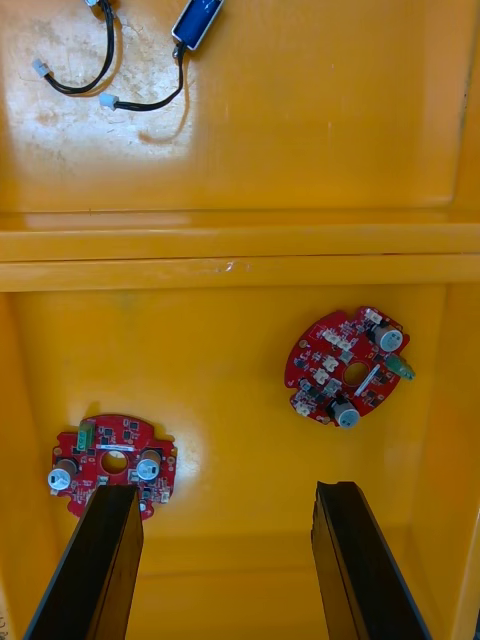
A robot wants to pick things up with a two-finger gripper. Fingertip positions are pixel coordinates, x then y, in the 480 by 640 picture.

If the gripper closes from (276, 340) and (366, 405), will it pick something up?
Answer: Yes

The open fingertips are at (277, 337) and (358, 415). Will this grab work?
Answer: Yes

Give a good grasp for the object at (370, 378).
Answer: [[321, 300], [416, 368]]

